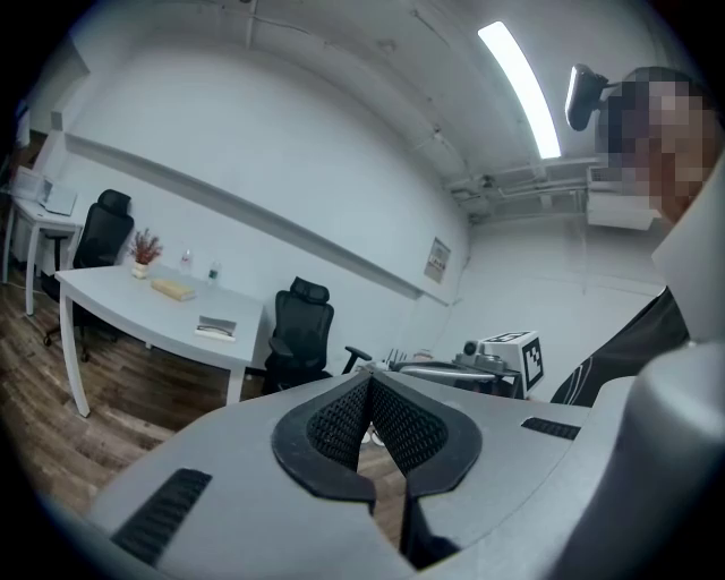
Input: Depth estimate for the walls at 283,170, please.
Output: Roughly 46 in.
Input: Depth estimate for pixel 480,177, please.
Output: Roughly 64 in.
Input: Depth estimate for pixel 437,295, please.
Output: Roughly 93 in.
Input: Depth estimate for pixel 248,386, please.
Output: Roughly 49 in.
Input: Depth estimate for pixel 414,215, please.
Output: Roughly 76 in.
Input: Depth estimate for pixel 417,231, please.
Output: Roughly 78 in.
